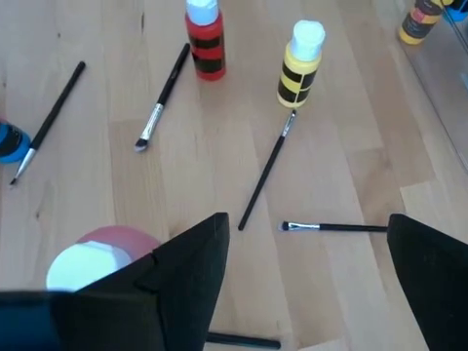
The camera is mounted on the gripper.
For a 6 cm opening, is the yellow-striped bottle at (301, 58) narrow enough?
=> Yes.
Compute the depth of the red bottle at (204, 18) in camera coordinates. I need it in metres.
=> 0.268 m.
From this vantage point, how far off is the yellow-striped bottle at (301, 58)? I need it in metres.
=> 0.274 m.
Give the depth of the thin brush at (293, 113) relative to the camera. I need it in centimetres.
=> 34.5 cm.
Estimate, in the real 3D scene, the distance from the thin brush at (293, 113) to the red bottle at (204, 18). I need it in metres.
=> 0.129 m.
